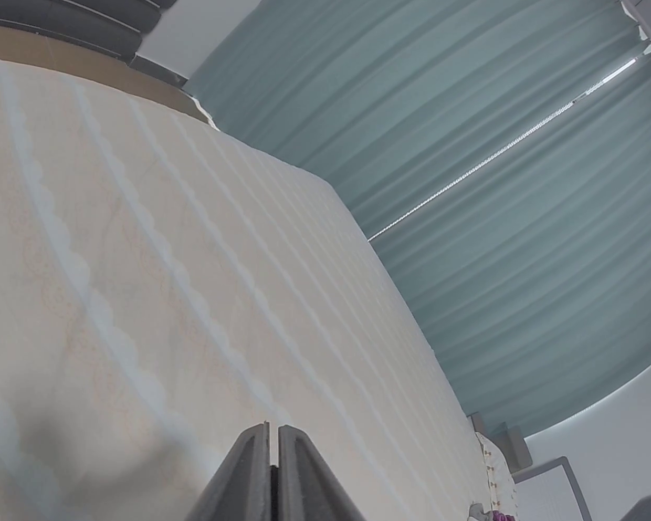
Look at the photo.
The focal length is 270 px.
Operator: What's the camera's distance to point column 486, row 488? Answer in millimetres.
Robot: Maybe 849 mm.
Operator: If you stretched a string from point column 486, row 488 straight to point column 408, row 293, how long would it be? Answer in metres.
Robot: Close to 1.037 m.
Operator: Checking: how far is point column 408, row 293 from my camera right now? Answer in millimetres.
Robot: Point column 408, row 293 sits about 1528 mm away.
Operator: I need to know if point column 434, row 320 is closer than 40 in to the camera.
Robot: Nope.
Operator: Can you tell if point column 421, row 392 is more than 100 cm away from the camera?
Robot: Nope.
